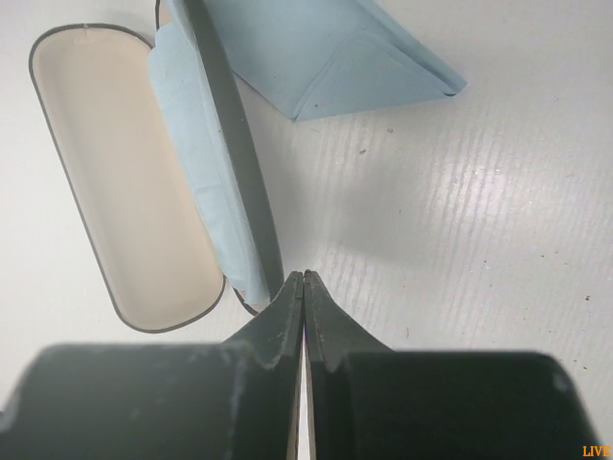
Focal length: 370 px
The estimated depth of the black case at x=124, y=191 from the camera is 21.8 centimetres.
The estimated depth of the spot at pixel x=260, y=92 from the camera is 19.5 centimetres.
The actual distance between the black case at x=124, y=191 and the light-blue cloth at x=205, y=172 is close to 5.8 centimetres.
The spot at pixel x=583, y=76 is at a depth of 16.1 centimetres.
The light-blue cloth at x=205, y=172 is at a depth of 19.6 centimetres.
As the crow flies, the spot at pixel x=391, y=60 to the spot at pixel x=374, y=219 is 7.8 centimetres.
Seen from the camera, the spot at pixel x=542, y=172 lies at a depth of 17.3 centimetres.
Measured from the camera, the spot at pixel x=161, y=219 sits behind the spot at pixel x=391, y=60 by 4.8 centimetres.
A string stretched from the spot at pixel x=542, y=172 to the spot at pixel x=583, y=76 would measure 4.3 centimetres.
